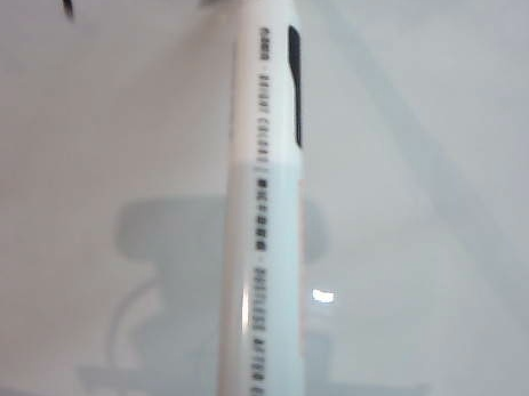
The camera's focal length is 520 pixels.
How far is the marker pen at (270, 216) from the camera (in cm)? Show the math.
True size ≈ 1.4 cm
Edge pixels: (226, 216), (302, 216)
Apparent size = 302 − 226 = 76 px
Distance = focal length × true size / apparent size = 520 × 1.4 / 76 = 9.6 cm
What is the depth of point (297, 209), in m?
0.098
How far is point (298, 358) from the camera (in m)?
0.089
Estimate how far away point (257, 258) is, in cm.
9.0
